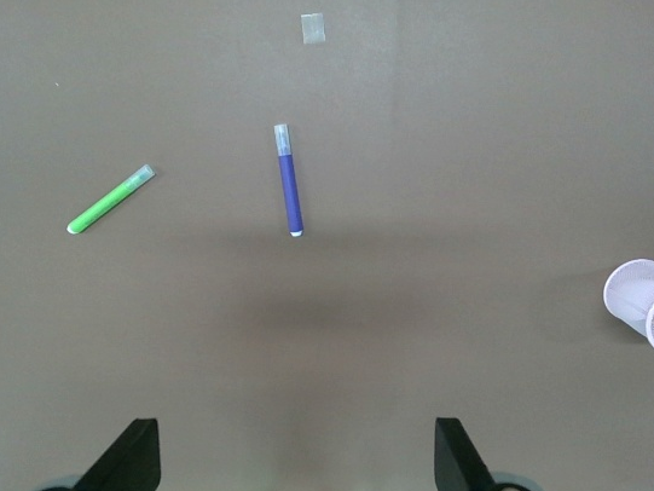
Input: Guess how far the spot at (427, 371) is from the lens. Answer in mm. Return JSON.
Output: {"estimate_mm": 611}
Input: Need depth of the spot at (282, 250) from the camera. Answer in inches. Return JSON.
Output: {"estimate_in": 22.7}
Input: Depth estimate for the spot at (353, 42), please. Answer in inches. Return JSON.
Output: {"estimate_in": 20.1}
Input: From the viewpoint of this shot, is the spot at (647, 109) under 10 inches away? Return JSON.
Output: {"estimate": false}
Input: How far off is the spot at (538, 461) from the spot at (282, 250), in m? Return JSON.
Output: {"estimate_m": 0.458}
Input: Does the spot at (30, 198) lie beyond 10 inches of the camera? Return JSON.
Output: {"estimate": true}
